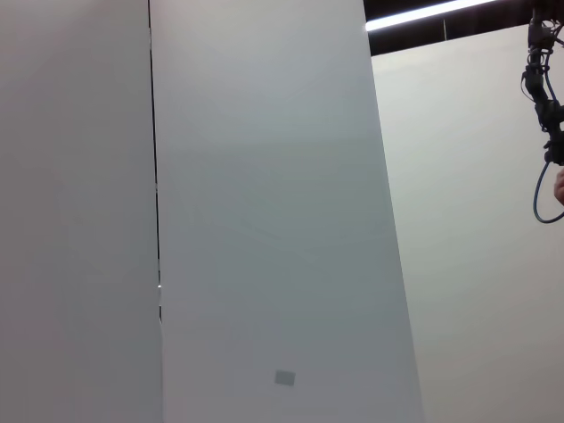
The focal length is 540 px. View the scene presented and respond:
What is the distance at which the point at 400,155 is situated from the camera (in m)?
2.69

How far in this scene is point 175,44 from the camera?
1012 mm

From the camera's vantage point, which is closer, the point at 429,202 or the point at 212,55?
the point at 212,55

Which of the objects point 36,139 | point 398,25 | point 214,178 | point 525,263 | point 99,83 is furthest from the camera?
point 398,25

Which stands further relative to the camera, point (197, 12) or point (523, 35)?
point (523, 35)

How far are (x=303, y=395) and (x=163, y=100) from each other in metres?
0.57

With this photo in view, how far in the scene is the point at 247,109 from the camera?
955mm

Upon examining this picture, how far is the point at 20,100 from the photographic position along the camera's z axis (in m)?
0.64

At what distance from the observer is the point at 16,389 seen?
0.58 m

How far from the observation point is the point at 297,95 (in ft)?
3.10

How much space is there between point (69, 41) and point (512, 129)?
2.13m

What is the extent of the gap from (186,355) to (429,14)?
3573mm

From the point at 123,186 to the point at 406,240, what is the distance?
1898mm

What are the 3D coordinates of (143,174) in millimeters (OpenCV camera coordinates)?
(-234, -62, 915)

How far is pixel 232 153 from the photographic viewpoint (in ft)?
3.09

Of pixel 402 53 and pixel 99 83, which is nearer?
pixel 99 83

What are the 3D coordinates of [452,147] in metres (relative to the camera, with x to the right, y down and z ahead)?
(0.794, -0.298, 2.558)

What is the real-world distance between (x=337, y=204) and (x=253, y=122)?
210 millimetres

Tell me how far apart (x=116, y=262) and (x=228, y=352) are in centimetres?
22.8

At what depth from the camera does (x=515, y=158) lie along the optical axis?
2.38 m

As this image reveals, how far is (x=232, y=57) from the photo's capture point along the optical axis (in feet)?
3.22

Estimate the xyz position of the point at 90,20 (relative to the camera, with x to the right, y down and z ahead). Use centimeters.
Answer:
(-28.8, -28.8, 82.1)

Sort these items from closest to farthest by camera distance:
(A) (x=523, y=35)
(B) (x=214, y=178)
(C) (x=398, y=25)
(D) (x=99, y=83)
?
(D) (x=99, y=83) < (B) (x=214, y=178) < (A) (x=523, y=35) < (C) (x=398, y=25)
